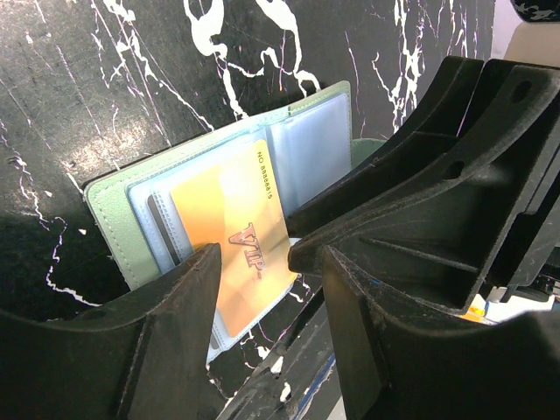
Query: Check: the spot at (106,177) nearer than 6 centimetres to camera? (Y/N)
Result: N.
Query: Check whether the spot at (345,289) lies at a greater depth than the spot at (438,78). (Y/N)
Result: N.
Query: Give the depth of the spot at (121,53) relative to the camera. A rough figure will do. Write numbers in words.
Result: Twelve centimetres.
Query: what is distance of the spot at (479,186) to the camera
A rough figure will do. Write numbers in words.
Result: Thirteen centimetres.
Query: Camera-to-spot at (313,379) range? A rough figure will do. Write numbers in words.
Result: Twenty-eight centimetres.
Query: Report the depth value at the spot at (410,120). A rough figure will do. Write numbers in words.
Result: Seventeen centimetres.
